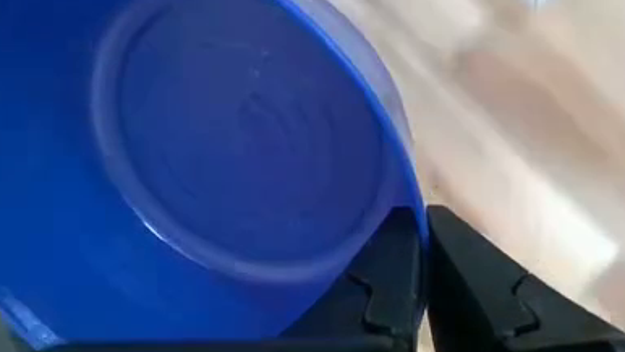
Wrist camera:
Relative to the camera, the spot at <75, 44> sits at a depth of 14.4 cm.
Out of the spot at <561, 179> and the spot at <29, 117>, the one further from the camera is the spot at <561, 179>.
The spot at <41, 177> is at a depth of 15.5 cm.
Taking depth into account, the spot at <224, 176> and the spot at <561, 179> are 20.6 cm apart.
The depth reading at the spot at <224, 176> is 15.6 cm.
